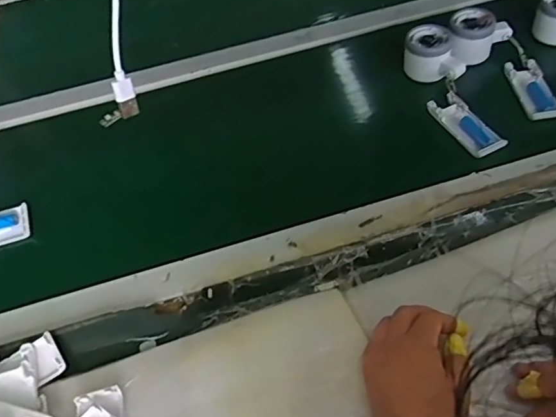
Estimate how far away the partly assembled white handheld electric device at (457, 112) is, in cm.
62.7
